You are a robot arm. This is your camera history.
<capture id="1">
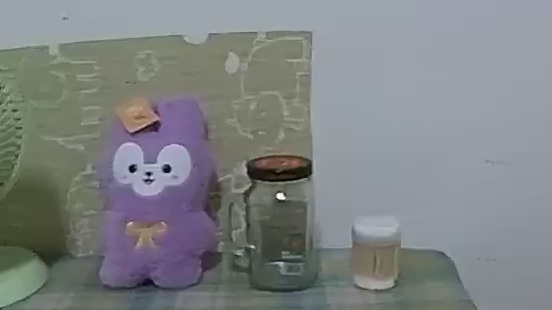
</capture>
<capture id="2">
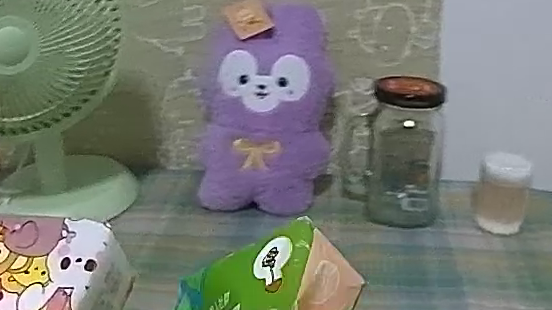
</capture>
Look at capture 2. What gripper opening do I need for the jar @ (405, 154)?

About 2.8 inches.

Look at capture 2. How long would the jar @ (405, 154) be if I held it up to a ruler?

About 5.9 inches.

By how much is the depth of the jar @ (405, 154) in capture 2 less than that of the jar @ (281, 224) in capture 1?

3.5 inches.

